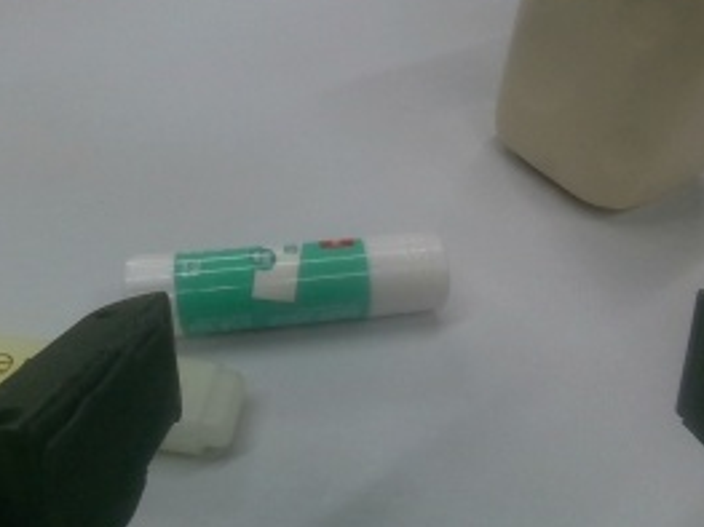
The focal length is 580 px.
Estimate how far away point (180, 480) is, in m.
0.152
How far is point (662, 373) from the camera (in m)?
0.188
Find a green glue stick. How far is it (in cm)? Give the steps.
Location: (335, 279)
Endpoints: (284, 245), (291, 325)
Size in pixels = √((291 - 284)² + (325 - 245)²) = 80 px
Real size ≈ 2.4 cm
Distance from the camera = focal length · real size / size in pixels = 580 · 2.4 / 80 = 17.4 cm
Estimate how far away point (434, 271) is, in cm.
18.2
